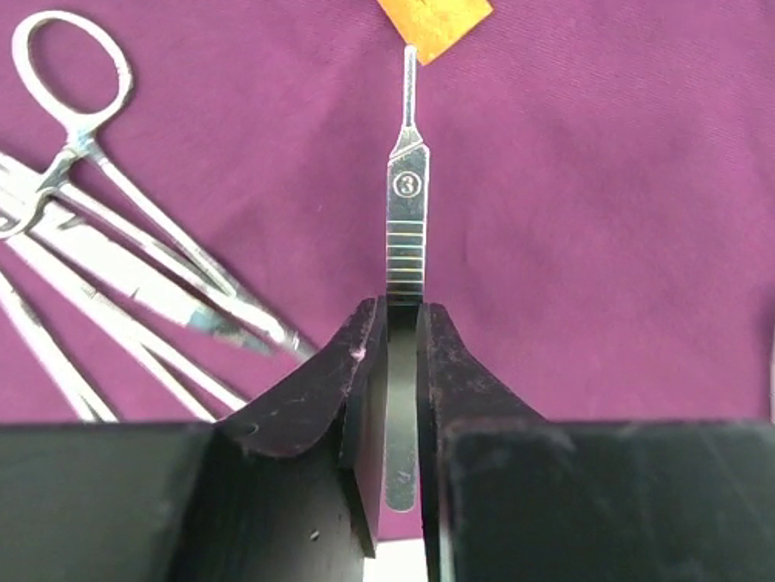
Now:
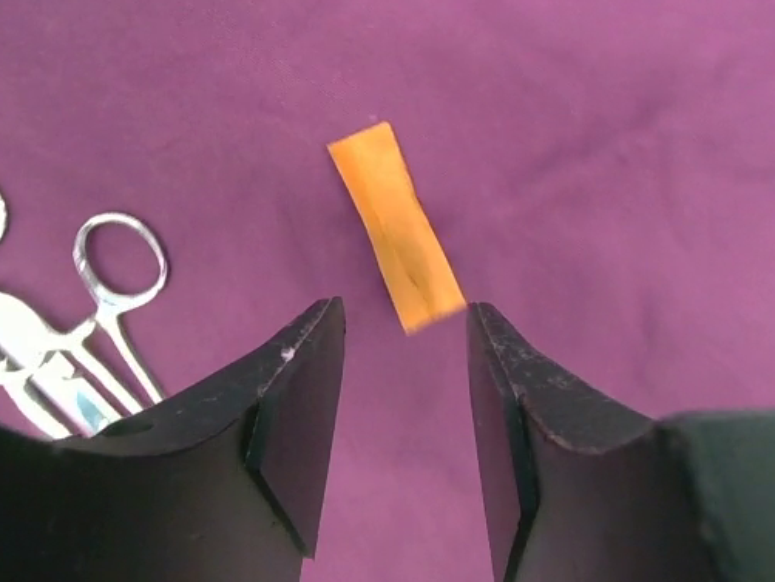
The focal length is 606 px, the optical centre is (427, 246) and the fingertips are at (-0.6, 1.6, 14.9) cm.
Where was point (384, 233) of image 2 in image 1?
out of view
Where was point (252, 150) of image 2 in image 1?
out of view
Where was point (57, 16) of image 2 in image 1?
out of view
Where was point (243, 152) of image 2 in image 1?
out of view
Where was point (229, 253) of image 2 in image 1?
[193, 32]
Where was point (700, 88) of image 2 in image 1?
out of view
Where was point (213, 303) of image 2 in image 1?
[193, 97]
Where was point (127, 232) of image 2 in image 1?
[71, 32]
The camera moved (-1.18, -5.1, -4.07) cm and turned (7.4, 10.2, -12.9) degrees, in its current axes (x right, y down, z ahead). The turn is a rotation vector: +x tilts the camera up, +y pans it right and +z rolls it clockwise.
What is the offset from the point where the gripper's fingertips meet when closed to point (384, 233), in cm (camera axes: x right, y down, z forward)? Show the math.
In image 1: out of view, so can't triangulate
Depth ≈ 18.0 cm
Right of the camera = (x - centre x) · depth / focal length = (384 - 427) · 18.0 / 606 = -1.3 cm
Down from the camera = (y - centre y) · depth / focal length = (233 - 246) · 18.0 / 606 = -0.4 cm
From the fingertips = (right, down, depth) - fingertips = (-1.3, -0.4, 18.0) - (-0.6, 1.6, 14.9) = (-0.7, -2.0, 3.1) cm
Between the fingers? no
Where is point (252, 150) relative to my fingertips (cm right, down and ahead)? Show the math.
In image 1: out of view, so can't triangulate
Depth ≈ 17.4 cm
Right of the camera = (x - centre x) · depth / focal length = (252 - 427) · 17.4 / 606 = -5.0 cm
Down from the camera = (y - centre y) · depth / focal length = (150 - 246) · 17.4 / 606 = -2.8 cm
From the fingertips = (right, down, depth) - fingertips = (-5.0, -2.8, 17.4) - (-0.6, 1.6, 14.9) = (-4.4, -4.4, 2.5) cm
Between the fingers? no
